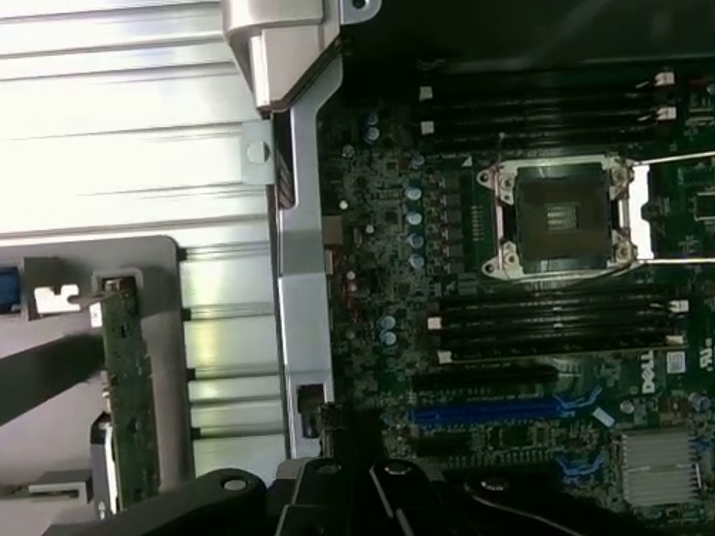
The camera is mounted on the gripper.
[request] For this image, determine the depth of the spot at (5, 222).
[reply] 36 centimetres
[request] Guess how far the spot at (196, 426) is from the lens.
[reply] 37 centimetres
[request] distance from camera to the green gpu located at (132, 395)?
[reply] 31 centimetres
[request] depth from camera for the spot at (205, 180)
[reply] 36 centimetres
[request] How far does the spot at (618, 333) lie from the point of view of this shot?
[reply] 36 centimetres
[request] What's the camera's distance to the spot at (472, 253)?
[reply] 35 centimetres
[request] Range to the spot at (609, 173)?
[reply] 36 centimetres
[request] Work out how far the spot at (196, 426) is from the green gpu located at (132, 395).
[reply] 7 centimetres
